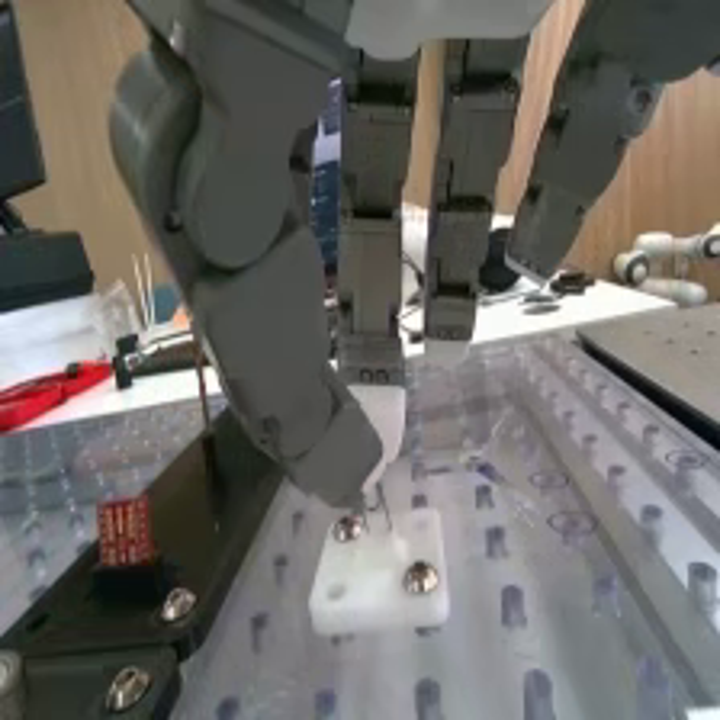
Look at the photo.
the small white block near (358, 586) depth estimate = 12.9 centimeters
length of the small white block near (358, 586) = 3.9 centimeters
